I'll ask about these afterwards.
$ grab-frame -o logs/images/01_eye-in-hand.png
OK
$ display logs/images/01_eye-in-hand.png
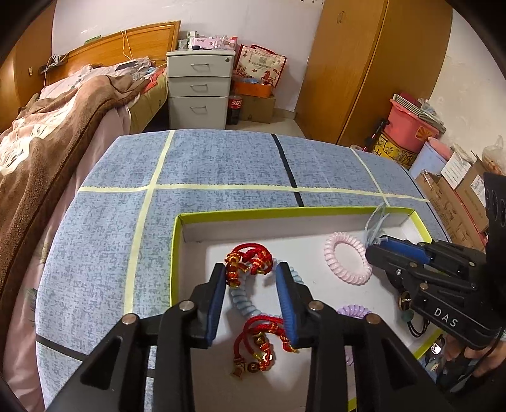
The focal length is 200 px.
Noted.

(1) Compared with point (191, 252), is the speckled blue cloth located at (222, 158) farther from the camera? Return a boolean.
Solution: True
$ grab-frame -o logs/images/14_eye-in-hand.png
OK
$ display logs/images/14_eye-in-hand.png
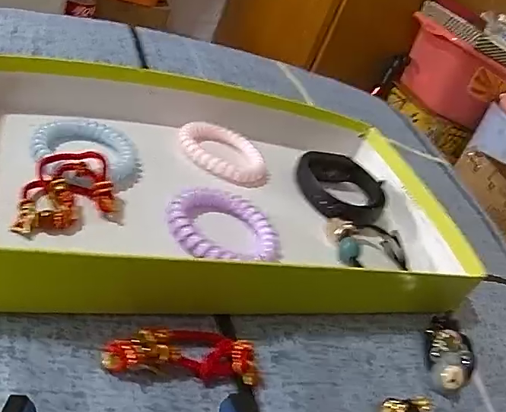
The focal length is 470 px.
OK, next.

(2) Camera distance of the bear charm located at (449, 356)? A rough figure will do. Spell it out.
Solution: Twenty-one centimetres
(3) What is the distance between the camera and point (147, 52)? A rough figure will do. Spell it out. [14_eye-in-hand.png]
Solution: Thirty-seven centimetres
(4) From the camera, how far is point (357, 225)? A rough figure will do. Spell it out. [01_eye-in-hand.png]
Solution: Eighteen centimetres
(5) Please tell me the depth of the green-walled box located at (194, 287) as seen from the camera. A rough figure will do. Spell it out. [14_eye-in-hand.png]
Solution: Sixteen centimetres
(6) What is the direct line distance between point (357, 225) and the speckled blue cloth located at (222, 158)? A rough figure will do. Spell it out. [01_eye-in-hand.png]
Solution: Seventeen centimetres
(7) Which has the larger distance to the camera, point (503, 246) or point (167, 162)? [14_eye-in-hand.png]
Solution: Point (503, 246)
